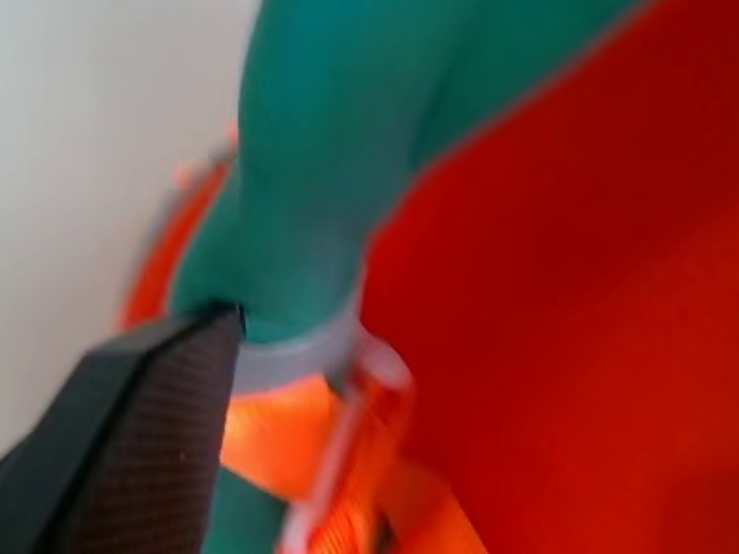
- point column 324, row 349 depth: 11 centimetres.
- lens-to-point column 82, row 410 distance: 7 centimetres.
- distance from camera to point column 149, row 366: 7 centimetres.
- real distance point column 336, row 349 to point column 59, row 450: 5 centimetres.
